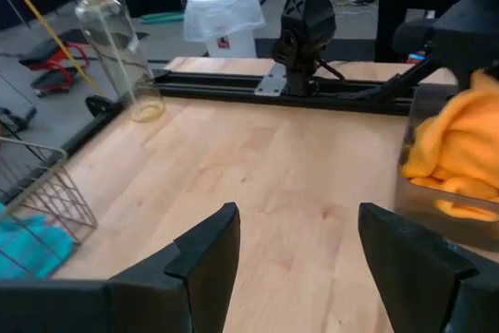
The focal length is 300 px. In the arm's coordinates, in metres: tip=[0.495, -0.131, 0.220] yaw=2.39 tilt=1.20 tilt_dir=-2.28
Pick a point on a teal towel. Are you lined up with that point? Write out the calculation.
Teal towel: at (40, 252)
Going straight down, the gripper lands: below the image
Gap right in the image ≈ -0.315 m
Gap up in the image ≈ 0.132 m
Image right, in the arm's axes = (cos(yaw), sin(yaw)) = (cos(2.39), sin(2.39)) = (-0.731, 0.683)
Image up, in the arm's axes = (-sin(yaw), cos(yaw)) = (-0.683, -0.731)
Move = gap right · image right + gap up · image up = -0.315 · (-0.731, 0.683) + 0.132 · (-0.683, -0.731) = (0.140, -0.312) m
New position = tip + move = (0.495, -0.131) + (0.140, -0.312) = (0.635, -0.443) m
Length of the move = √(0.140² + (-0.312)²) = 0.342 m
Lined up (within 0.02 m)? 0.342 ≥ 0.02, so no
